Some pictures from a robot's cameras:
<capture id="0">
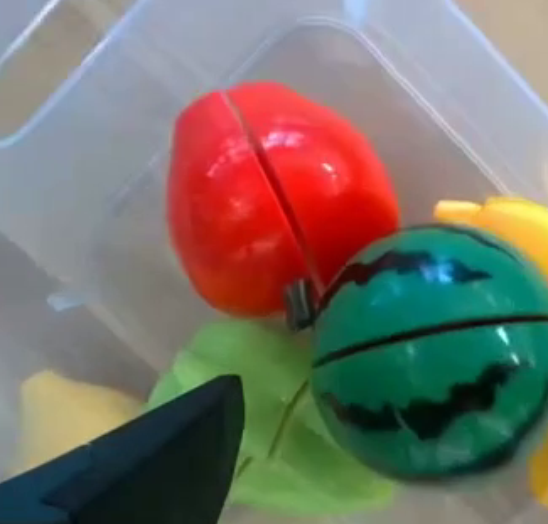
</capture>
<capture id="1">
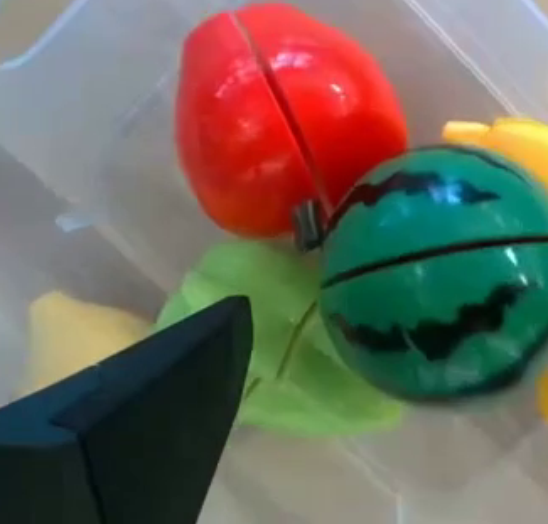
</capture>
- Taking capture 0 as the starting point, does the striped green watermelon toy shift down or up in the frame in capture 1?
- up
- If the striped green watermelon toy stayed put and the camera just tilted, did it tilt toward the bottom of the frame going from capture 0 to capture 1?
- yes
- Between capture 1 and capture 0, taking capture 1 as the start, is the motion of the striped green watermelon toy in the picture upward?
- no
